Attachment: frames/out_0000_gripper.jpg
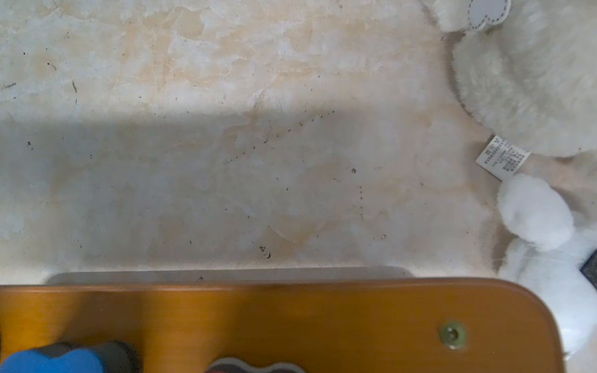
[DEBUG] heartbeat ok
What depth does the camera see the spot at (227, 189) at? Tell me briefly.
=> Close to 27 centimetres.
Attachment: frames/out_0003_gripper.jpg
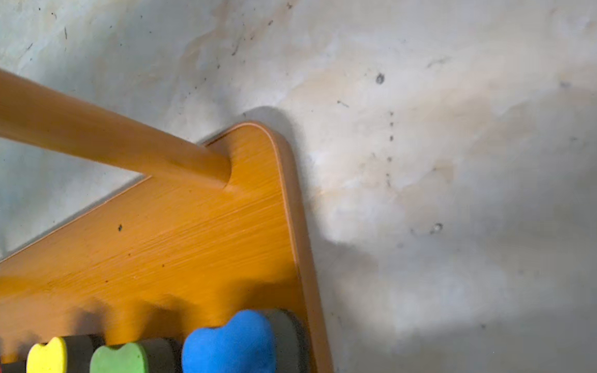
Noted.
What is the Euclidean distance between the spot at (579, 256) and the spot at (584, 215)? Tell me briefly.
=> About 1 centimetre, straight-line.
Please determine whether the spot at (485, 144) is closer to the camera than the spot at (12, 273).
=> yes
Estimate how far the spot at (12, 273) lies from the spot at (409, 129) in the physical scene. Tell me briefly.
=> Close to 28 centimetres.
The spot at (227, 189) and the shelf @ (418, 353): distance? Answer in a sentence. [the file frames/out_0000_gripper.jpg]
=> My estimate is 19 centimetres.
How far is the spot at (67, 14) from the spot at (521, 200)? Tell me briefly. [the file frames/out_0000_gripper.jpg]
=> Straight line: 39 centimetres.
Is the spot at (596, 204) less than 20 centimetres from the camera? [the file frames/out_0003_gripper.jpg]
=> yes
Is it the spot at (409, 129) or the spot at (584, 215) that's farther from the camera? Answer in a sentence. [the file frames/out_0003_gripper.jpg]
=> It would be the spot at (409, 129).
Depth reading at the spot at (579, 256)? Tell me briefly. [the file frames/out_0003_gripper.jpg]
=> Roughly 9 centimetres.
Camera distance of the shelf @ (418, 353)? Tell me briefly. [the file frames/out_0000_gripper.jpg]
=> 11 centimetres from the camera.
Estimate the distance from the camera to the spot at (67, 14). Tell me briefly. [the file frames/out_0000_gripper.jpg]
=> Approximately 31 centimetres.
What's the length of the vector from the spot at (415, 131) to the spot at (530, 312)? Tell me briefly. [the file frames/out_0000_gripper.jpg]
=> Approximately 18 centimetres.
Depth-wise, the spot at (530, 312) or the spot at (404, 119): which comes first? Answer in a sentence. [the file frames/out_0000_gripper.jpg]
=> That would be the spot at (530, 312).
